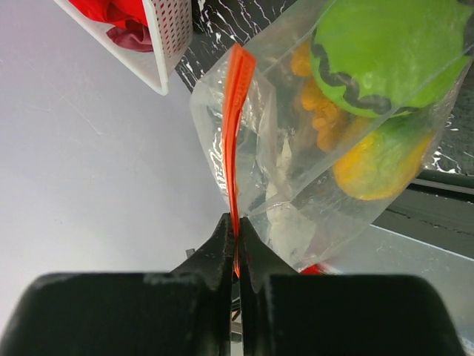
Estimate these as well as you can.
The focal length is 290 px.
What is the remaining forward travel for the fingers to reach the green fruit @ [381, 51]? Give it in centimeters.
8.9 centimeters
Should the end effector go left or right so it's aligned with the green fruit @ [381, 51]?
Right
